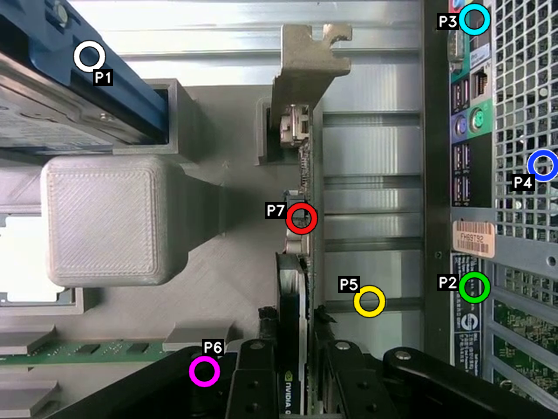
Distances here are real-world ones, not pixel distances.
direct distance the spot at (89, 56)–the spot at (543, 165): 16.8 cm
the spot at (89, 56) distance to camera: 10.4 cm
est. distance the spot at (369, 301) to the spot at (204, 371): 15.3 cm
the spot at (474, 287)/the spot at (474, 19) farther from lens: the spot at (474, 287)
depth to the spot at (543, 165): 13.4 cm
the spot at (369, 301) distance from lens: 22.3 cm
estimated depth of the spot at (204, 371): 9.4 cm
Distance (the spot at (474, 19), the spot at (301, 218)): 14.0 cm
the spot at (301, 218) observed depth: 14.5 cm
